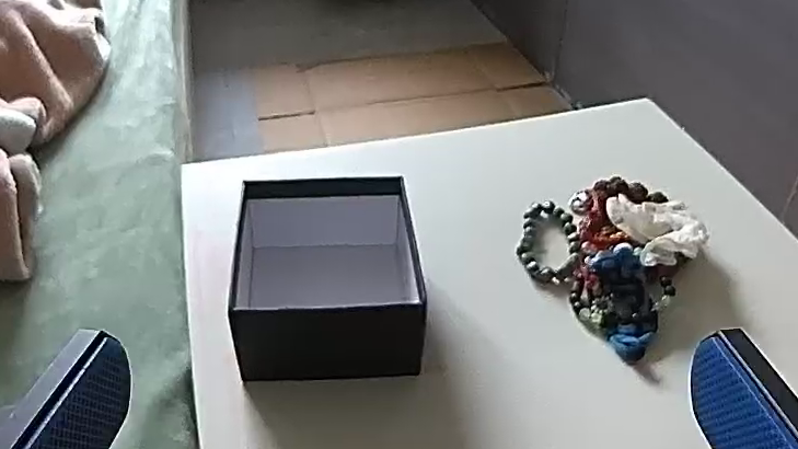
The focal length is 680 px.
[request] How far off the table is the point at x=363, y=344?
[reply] 30 mm.
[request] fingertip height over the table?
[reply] 207 mm.
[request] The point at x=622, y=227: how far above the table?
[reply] 27 mm.
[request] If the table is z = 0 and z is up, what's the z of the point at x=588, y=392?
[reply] 0 mm.
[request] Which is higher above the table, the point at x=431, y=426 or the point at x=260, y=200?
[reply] The point at x=260, y=200.
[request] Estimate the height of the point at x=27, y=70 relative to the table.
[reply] 58 mm.
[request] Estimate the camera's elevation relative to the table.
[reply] 306 mm.
